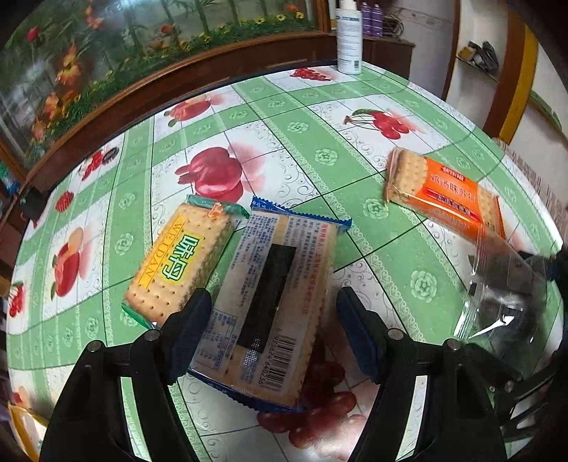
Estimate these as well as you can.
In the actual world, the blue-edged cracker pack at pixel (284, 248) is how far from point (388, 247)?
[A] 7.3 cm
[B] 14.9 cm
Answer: A
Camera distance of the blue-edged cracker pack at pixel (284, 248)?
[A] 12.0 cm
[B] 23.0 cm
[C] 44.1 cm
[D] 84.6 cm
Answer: A
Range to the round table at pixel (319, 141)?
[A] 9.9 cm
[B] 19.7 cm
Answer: B
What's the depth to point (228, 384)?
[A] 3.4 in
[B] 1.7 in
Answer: A
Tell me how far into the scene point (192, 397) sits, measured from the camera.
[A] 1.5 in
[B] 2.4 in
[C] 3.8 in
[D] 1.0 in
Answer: C
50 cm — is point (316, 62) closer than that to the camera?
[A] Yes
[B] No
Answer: A
